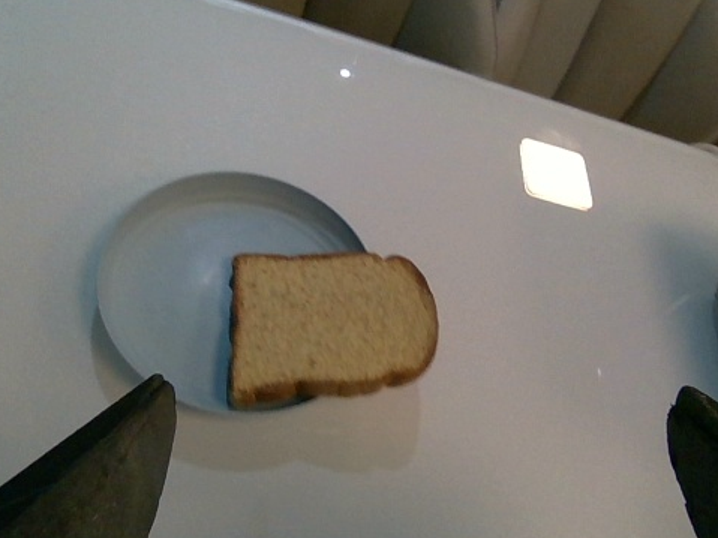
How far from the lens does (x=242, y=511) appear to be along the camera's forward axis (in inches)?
14.05

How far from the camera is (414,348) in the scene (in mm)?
402

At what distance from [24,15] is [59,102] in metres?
0.12

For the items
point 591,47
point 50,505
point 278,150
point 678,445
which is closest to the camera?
point 50,505

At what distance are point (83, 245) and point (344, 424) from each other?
0.23 m

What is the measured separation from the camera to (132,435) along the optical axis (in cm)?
8.3

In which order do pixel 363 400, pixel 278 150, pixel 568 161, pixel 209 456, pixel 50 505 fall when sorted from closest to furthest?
pixel 50 505, pixel 209 456, pixel 363 400, pixel 278 150, pixel 568 161

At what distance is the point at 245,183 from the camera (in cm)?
47.0

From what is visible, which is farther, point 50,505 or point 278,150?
point 278,150

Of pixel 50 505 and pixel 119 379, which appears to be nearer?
pixel 50 505

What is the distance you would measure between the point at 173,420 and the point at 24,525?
37mm

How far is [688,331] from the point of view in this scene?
0.57 meters

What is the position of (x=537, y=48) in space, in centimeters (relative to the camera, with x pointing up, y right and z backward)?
(31.1, 25.2, -84.1)

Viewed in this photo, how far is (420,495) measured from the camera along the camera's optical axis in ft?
1.31

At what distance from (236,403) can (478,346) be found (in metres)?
0.21

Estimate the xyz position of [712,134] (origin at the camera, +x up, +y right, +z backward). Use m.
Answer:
(0.220, 0.576, -0.963)

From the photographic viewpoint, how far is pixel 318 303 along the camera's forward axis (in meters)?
0.41

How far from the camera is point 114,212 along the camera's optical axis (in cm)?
45.2

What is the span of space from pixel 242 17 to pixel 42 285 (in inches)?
15.37

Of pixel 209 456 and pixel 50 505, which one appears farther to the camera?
pixel 209 456

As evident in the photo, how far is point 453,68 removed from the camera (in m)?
0.74

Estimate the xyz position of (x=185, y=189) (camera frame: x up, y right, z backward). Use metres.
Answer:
(0.060, -0.131, -0.451)

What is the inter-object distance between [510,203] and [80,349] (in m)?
0.42
